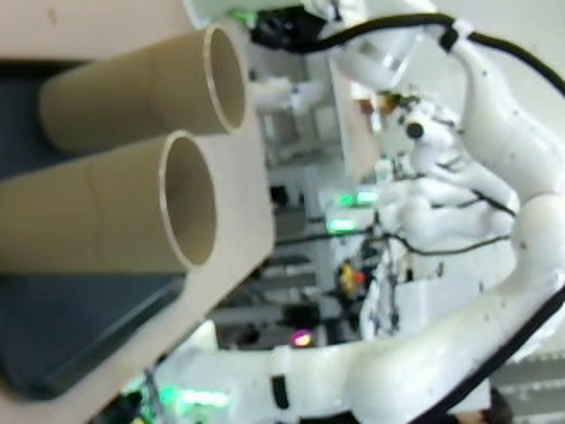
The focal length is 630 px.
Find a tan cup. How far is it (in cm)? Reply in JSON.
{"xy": [184, 81], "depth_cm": 43.5}
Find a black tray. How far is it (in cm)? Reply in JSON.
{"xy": [50, 325], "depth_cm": 49.5}
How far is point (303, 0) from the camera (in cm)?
80.0
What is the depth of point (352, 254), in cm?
230.1
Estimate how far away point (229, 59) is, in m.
0.496
